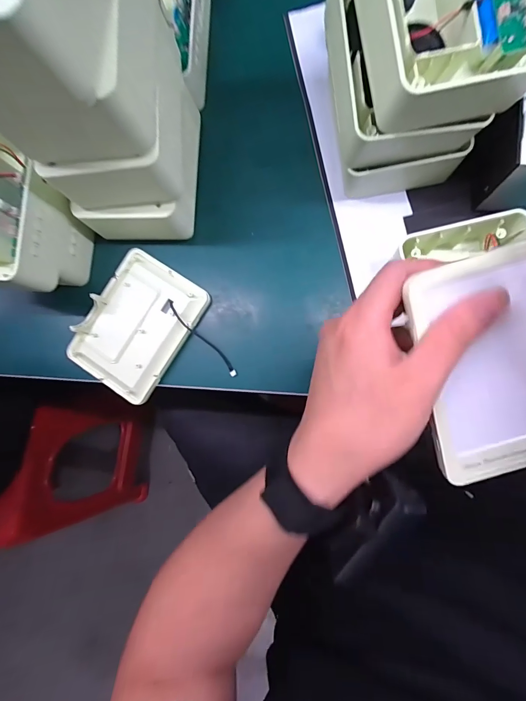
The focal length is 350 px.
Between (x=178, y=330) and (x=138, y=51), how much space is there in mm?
212

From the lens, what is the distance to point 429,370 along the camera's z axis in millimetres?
180

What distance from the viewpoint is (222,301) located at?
0.362 m

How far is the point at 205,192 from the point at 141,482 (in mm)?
937

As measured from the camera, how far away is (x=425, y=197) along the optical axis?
342 millimetres

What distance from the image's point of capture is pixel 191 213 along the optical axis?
0.361 m

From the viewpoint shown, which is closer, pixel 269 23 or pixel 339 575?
pixel 339 575

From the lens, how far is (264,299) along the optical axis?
36.6 centimetres

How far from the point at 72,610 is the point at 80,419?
725 millimetres

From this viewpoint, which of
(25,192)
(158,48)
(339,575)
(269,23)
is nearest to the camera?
(339,575)

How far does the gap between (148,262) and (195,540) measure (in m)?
0.262

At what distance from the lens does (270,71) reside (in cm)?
37.2

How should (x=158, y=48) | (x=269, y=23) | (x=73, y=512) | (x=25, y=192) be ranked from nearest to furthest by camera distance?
(x=158, y=48) → (x=25, y=192) → (x=269, y=23) → (x=73, y=512)

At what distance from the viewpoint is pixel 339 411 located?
0.188 metres

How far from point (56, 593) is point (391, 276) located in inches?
50.73

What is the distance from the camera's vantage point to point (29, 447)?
26.53 inches

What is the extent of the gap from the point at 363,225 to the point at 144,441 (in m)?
0.907

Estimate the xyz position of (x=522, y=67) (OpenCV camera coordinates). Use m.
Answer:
(0.166, -0.181, 0.225)

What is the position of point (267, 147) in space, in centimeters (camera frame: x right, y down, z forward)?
(0.5, -22.3, 38.6)

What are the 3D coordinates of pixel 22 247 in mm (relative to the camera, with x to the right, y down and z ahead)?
(-198, -85, 290)

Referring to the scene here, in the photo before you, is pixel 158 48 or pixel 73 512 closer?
pixel 158 48

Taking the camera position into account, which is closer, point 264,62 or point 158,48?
point 158,48

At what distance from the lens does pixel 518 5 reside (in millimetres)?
229
